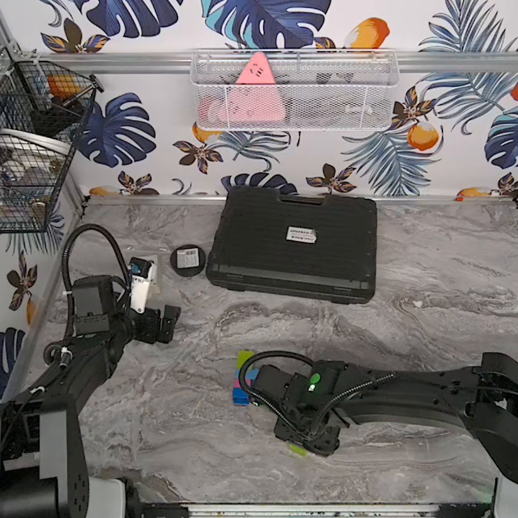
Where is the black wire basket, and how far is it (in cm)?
(7, 168), 84.4 cm
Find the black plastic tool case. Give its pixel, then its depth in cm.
(265, 240), 106.4 cm
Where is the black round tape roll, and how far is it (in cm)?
(187, 260), 108.9 cm
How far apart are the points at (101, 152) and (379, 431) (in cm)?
91.5
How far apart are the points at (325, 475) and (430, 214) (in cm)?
70.5
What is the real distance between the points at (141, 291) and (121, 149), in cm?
49.7
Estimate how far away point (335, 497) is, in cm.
80.0
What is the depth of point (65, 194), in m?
1.219
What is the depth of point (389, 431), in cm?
86.9
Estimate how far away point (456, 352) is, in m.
0.973
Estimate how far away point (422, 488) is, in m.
0.808
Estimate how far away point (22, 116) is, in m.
0.963
